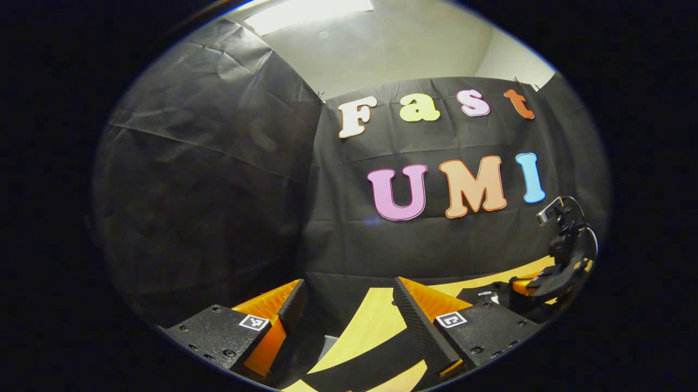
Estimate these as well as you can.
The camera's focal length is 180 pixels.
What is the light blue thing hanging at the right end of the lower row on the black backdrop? A letter I
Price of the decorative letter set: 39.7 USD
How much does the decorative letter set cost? The decorative letter set costs 39.7 USD.
Which is closer to the camera if you compare the spot at x=339, y=108 and the spot at x=371, y=321? the spot at x=371, y=321
The spot at x=494, y=200 and the spot at x=245, y=111: distance in metres? 1.092 m
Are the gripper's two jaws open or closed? Open
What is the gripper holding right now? Nothing
